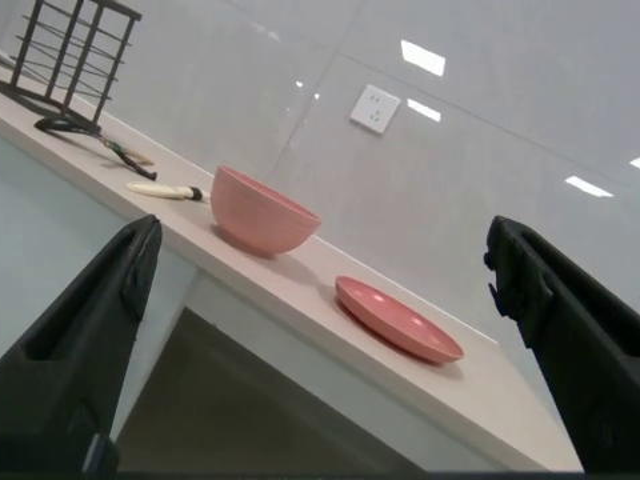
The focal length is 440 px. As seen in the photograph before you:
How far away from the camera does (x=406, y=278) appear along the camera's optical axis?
96.3 centimetres

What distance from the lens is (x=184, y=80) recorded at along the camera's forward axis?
1091 millimetres

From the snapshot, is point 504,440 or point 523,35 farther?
point 523,35

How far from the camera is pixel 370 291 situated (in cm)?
57.1

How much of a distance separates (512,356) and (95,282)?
95.6 centimetres

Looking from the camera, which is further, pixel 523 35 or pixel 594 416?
pixel 523 35

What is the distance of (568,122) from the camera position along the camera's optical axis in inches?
33.45

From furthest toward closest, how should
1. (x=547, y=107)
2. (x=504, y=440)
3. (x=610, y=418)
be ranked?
(x=547, y=107)
(x=504, y=440)
(x=610, y=418)

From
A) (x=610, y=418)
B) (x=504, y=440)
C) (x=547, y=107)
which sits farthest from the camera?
(x=547, y=107)

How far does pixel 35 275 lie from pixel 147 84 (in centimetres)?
78.8

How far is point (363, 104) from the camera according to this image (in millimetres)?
947

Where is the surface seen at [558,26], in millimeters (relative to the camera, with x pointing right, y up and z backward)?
(449, 406, -843)

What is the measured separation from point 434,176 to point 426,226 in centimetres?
10.5

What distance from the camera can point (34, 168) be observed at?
488mm

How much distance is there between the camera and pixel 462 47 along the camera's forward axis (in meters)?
0.892

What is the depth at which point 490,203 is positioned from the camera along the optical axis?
2.952ft

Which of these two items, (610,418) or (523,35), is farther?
(523,35)

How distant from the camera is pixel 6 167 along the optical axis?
50.1 cm

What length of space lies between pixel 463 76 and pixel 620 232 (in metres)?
0.423

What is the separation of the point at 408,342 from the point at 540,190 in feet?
1.936

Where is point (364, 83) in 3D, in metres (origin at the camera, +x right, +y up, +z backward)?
(0.095, 0.342, -0.955)

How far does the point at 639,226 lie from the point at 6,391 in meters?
0.999

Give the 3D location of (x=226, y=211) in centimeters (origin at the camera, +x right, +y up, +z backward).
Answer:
(-10.9, 3.3, -49.2)
